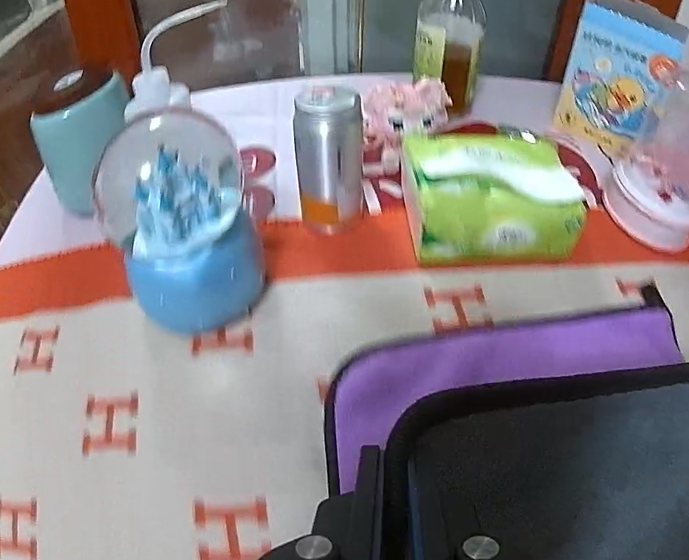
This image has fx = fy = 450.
Operator: Give a pixel on a bottle, and its distance along the optical axis in cm. It may not be in the frame, in which case answer "missing".
Robot: (450, 30), 42.6 cm
Operator: Find a metal can and give the pixel. It may not be in the frame, in which case answer "missing".
Robot: (326, 155)
Operator: Check whether the spot at (567, 54) lies at a greater depth than the pink dome ornament. True or false? It may not be in the frame, in which case answer "missing".
Robot: true
Operator: Where along the depth axis is the teal cup, counting from the camera? Give it in cm. Digits only. It may not be in the frame, in which case answer "missing".
Robot: 35.5
Operator: What's nearer the camera in this picture, the spot at (642, 77) or the spot at (74, 347)?
Robot: spot at (74, 347)
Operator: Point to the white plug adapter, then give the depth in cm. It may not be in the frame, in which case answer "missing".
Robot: missing
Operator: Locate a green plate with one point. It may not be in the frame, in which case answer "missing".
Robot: missing
